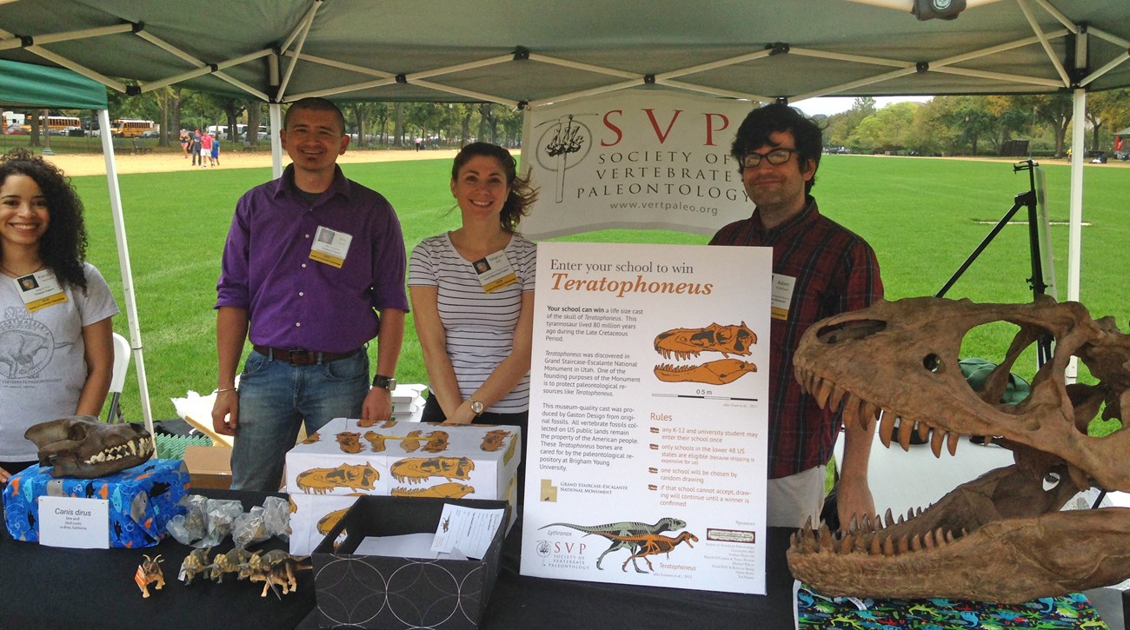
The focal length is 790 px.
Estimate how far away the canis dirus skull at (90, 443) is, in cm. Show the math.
Edge pixels: (26, 439), (153, 439)
True size ≈ 27.0 cm
Size in pixels = 153 - 26 = 127 px
Distance = focal length × true size / size in pixels = 790 × 27.0 / 127 = 168.0 cm
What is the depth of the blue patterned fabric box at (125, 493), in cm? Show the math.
Edge pixels: (2, 494), (188, 494)
True size ≈ 39.4 cm
Size in pixels = 188 - 2 = 186 px
Distance = focal length × true size / size in pixels = 790 × 39.4 / 186 = 167.3 cm
